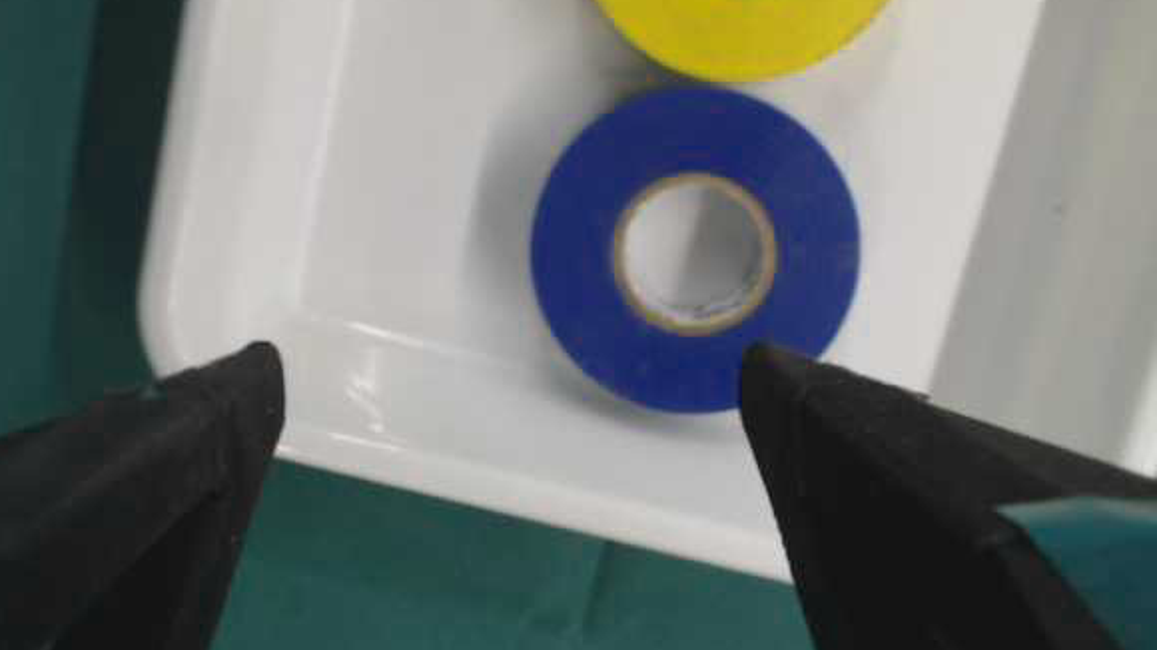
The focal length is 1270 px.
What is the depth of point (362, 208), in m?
0.31
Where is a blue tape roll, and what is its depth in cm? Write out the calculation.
Pixel: (725, 136)
Edge pixels: (554, 334), (830, 159)
Size in pixels = √((830 − 554)² + (334 − 159)²) = 327 px
Physical size ≈ 7.3 cm
Distance = focal length × physical size ÷ size in pixels = 1270 × 7.3 ÷ 327 = 28.4 cm
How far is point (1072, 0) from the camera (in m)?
0.29
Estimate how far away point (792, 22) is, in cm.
27.4
